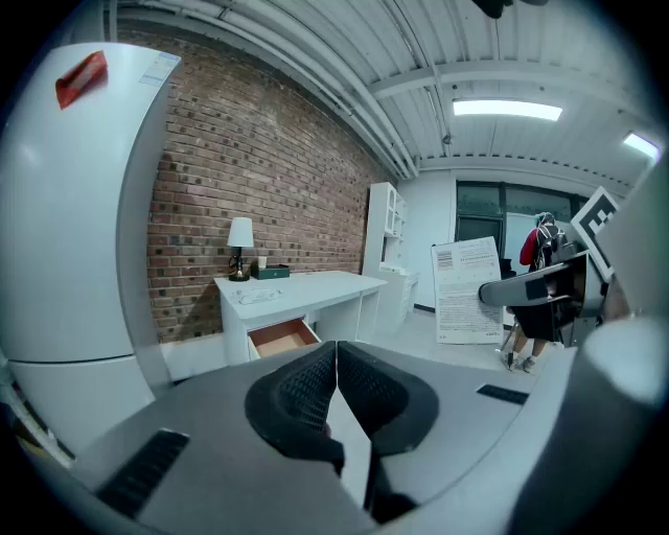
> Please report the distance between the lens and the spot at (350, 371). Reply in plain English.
Its depth is about 0.09 m.
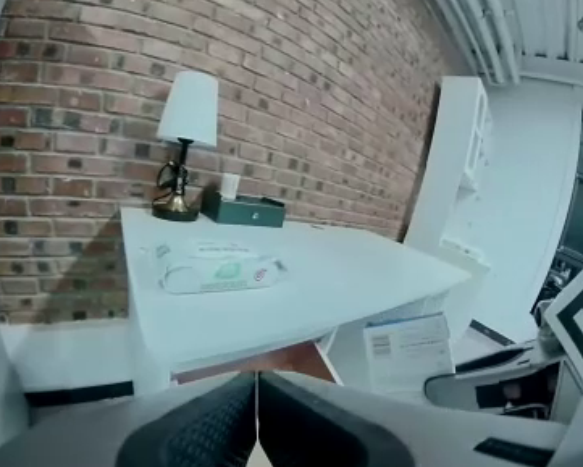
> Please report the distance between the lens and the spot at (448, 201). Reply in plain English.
Its depth is about 1.57 m.
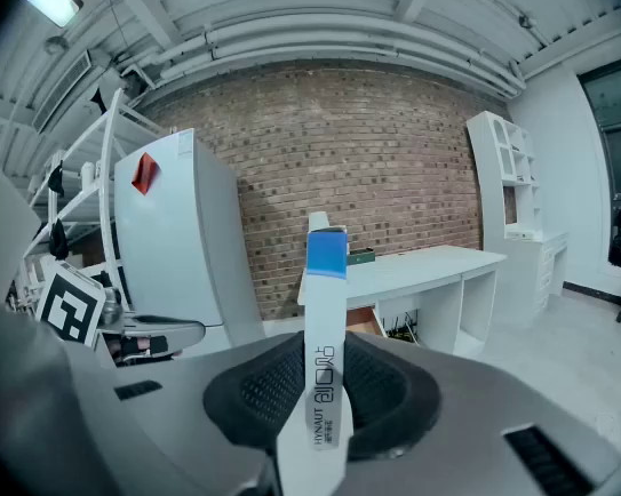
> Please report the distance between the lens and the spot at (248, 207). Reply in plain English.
Its depth is about 1.26 m.
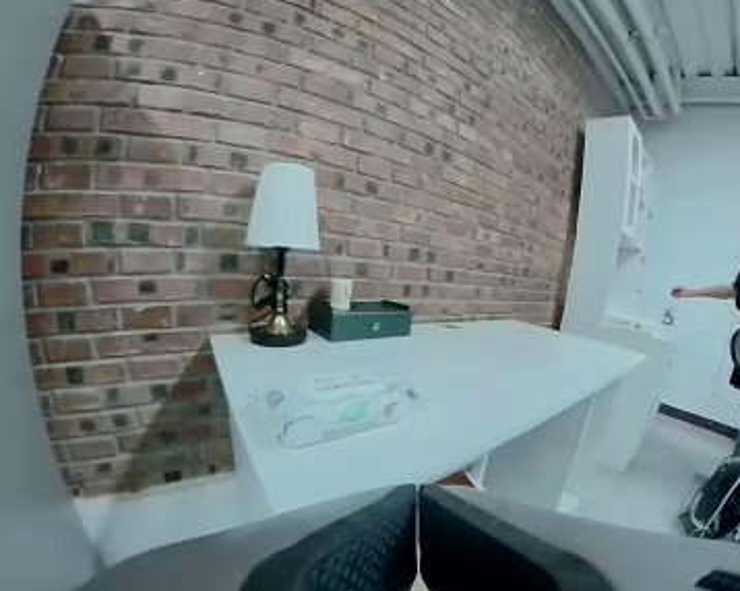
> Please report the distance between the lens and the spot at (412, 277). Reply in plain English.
Its depth is about 1.06 m.
